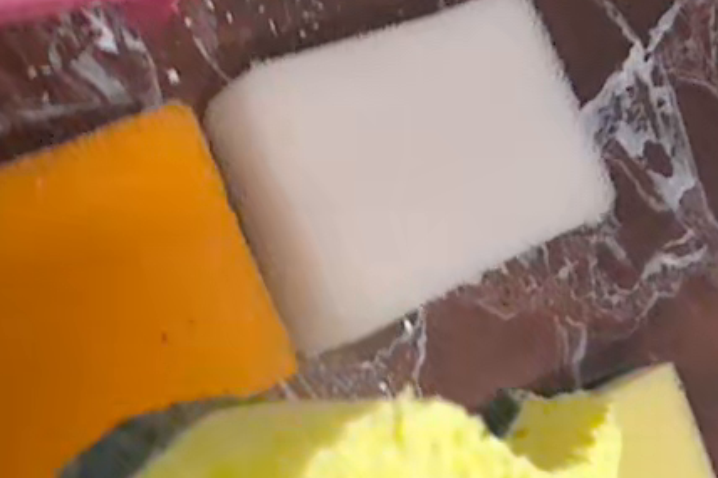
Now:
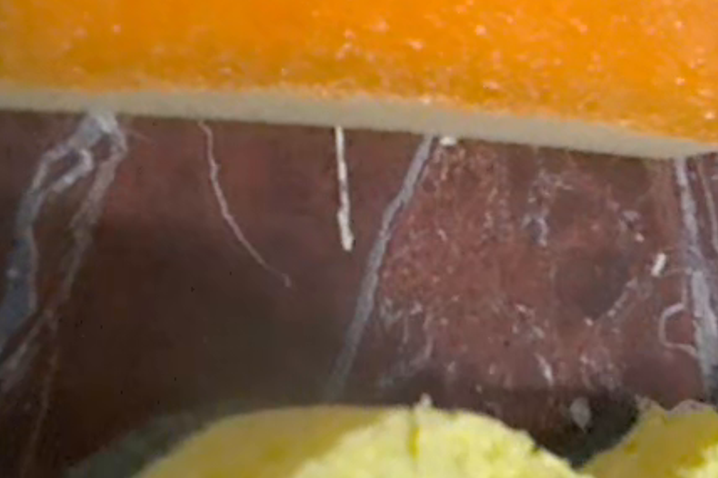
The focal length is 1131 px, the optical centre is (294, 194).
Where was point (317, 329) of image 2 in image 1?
out of view
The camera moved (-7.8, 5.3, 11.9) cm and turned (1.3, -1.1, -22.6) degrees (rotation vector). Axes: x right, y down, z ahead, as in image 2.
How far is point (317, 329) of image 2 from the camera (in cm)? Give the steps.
Same point in image 1: out of view, so can't triangulate
Estimated depth: about 13.8 cm
